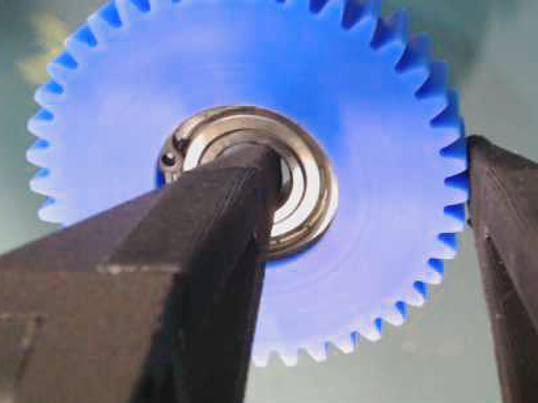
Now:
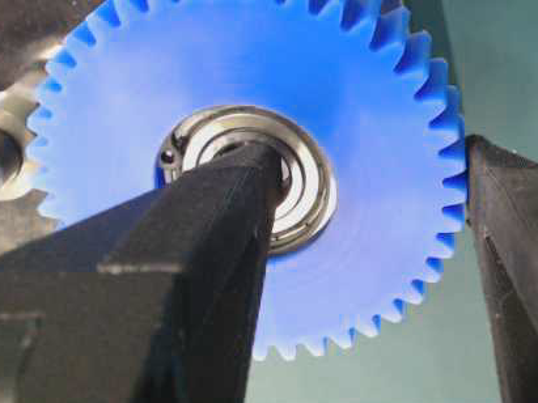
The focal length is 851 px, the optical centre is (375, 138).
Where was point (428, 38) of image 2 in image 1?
moved
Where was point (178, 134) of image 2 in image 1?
moved
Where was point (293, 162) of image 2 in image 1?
moved
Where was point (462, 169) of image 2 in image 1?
moved
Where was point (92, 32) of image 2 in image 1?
moved
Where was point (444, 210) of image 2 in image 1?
moved
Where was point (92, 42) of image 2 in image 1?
moved
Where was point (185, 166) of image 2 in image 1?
moved
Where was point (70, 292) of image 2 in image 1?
on the gripper
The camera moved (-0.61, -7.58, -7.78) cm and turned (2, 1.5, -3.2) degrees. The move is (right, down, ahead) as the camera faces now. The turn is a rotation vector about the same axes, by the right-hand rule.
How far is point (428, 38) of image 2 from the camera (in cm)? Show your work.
In image 1: it moved, so can't triangulate
Depth ≈ 15.8 cm
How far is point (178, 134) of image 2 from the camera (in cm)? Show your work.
In image 1: it moved, so can't triangulate
Depth ≈ 15.3 cm
